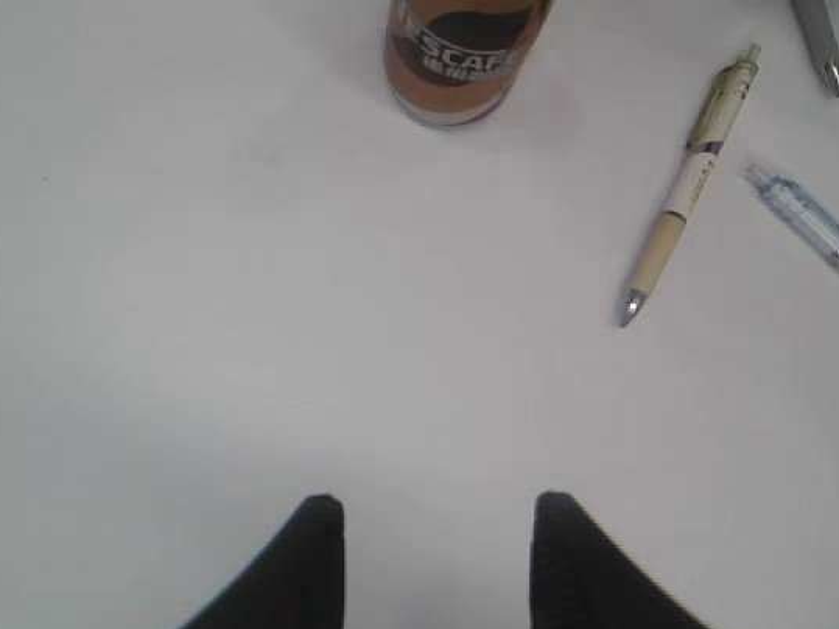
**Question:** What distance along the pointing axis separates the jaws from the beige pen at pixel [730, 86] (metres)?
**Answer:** Roughly 0.267 m

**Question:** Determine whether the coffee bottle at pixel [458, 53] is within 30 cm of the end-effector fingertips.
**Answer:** Yes

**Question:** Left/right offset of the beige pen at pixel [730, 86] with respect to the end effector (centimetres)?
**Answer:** 13.4 cm to the right

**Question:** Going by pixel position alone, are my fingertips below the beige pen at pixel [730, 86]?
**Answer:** Yes

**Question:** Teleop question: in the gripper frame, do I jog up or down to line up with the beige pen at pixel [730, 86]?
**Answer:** Up

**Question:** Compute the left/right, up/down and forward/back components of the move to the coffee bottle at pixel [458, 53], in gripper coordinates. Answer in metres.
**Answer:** 0.008 m to the right, 0.072 m up, 0.192 m forward

